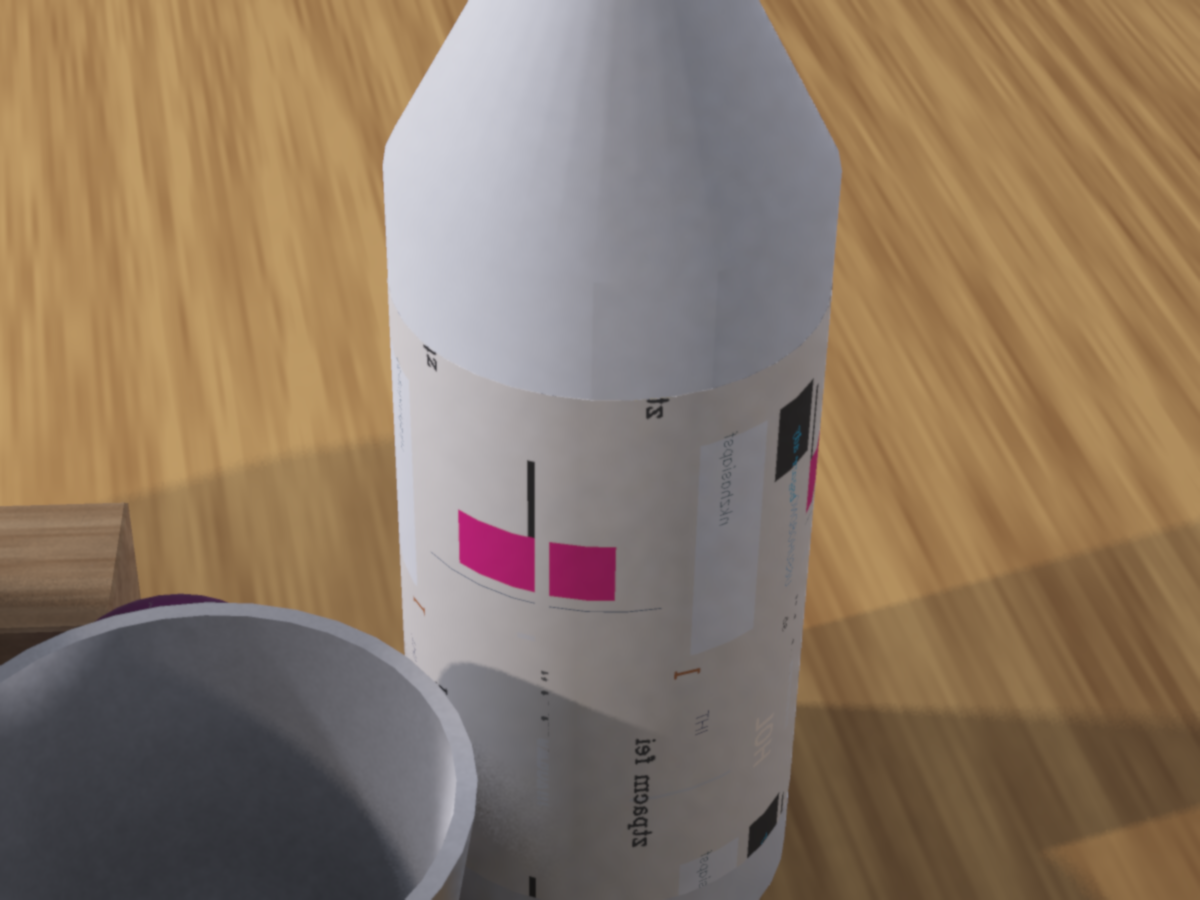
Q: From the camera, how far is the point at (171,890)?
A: Close to 39.2 cm.
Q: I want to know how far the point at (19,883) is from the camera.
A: 36.8 cm or so.
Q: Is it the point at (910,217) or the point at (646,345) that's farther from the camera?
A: the point at (910,217)
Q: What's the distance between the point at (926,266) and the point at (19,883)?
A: Around 31.7 cm.
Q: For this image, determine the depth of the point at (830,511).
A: Roughly 52.8 cm.
